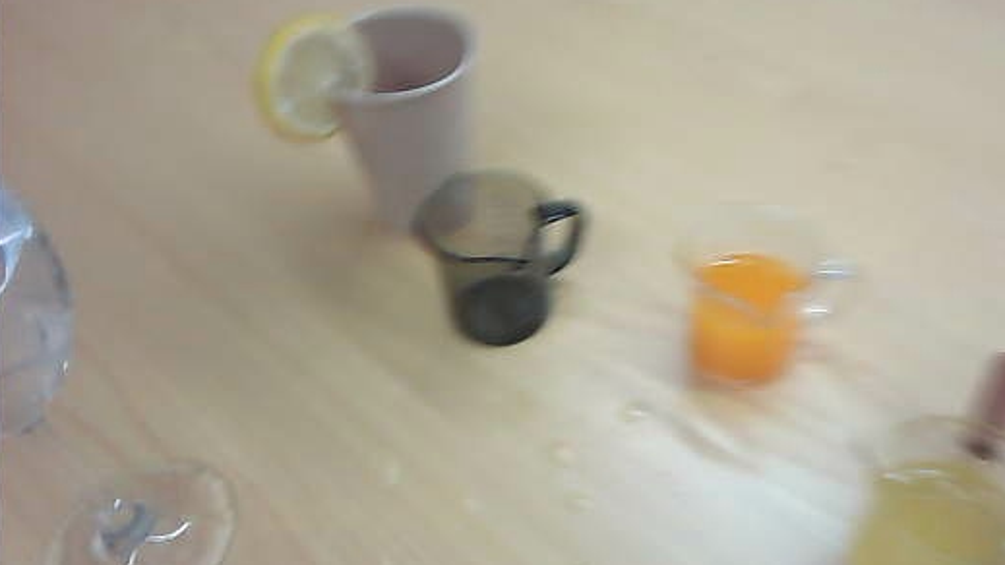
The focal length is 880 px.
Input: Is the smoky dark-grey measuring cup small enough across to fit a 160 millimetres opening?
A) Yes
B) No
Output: A
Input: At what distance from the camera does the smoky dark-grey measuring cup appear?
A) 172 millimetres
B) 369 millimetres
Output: B
